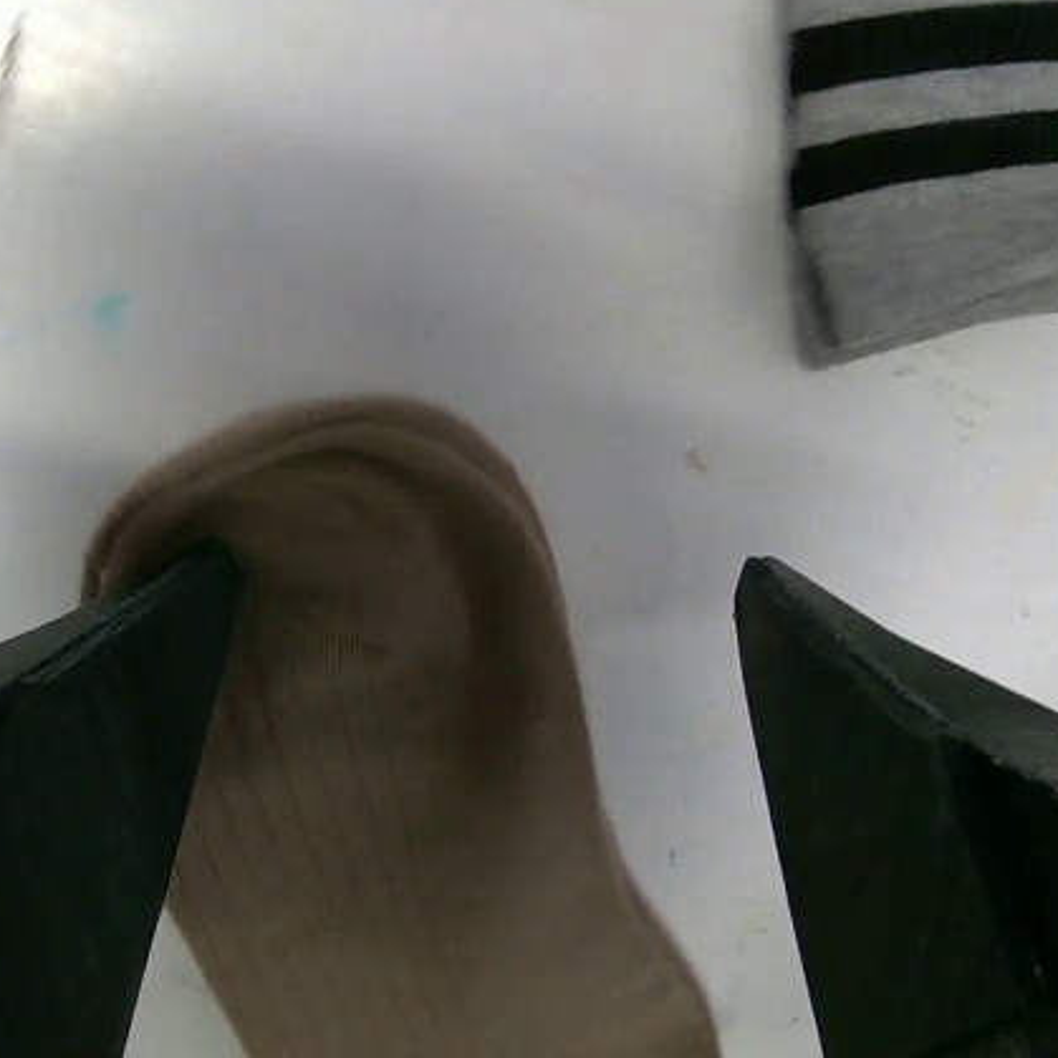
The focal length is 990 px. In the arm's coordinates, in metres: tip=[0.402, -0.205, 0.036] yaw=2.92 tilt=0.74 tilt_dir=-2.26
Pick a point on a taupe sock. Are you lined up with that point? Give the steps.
Taupe sock: at (400, 882)
Going straight down, the gripper lands at: (450, 544)
Error right in the picture ≈ -0.009 m
Error up in the picture ≈ -0.066 m
Picture right, in the arm's axes = (cos(yaw), sin(yaw)) = (cos(2.92), sin(2.92)) = (-0.976, 0.220)
Picture up, in the arm's axes = (-sin(yaw), cos(yaw)) = (-0.220, -0.976)
Move = error right * picture right + error up * picture up = -0.009 * (-0.976, 0.220) + (-0.066) * (-0.220, -0.976) = (0.023, 0.062) m
Goal = tip + move = (0.402, -0.205) + (0.023, 0.062) = (0.425, -0.143) m
Length of the move = sqrt(0.023^2 + 0.062^2) = 0.066 m
Lined up (within 0.02 m)? 0.066 >= 0.02, so no
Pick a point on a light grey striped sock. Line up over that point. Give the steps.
Light grey striped sock: at (970, 180)
Going straight down, the gripper lands at: (450, 544)
Error right in the picture ≈ 0.096 m
Error up in the picture ≈ 0.060 m
Picture right, in the arm's axes = (cos(yaw), sin(yaw)) = (cos(2.92), sin(2.92)) = (-0.976, 0.220)
Picture up, in the arm's axes = (-sin(yaw), cos(yaw)) = (-0.220, -0.976)
Move = error right * picture right + error up * picture up = 0.096 * (-0.976, 0.220) + 0.060 * (-0.220, -0.976) = (-0.107, -0.037) m
Goal = tip + move = (0.402, -0.205) + (-0.107, -0.037) = (0.295, -0.242) m
Length of the move = sqrt((-0.107)^2 + (-0.037)^2) = 0.113 m
Lined up before the move (within 0.02 m)? 0.113 >= 0.02, so no
